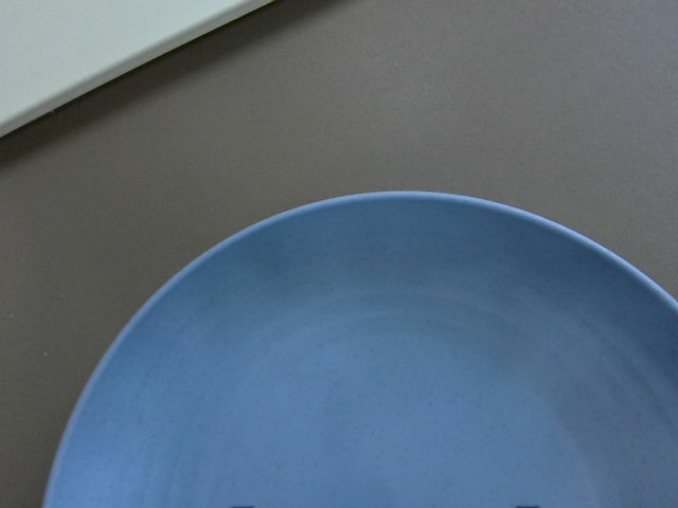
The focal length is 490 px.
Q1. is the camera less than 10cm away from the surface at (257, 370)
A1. no

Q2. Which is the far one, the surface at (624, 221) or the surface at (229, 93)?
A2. surface at (229, 93)

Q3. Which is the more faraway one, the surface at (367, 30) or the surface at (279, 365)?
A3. surface at (367, 30)

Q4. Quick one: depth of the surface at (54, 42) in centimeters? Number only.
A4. 22.9

